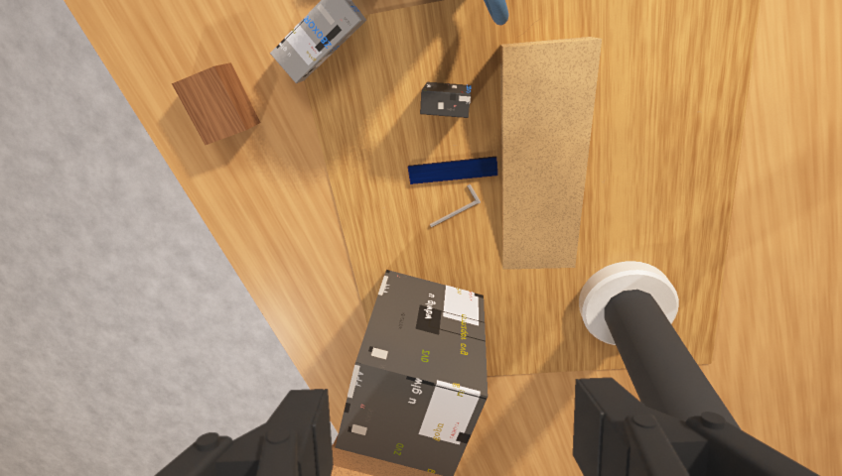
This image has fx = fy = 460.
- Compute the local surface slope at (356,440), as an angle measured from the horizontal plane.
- 0°
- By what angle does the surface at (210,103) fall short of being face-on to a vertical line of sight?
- 0°
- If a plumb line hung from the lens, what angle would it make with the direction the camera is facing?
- 27°
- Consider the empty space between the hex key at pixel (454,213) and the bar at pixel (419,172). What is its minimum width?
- 0.7 cm
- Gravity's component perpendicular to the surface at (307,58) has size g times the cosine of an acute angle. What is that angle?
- 0°
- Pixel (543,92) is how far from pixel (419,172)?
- 12.8 cm
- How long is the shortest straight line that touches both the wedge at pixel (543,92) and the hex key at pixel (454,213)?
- 2.0 cm
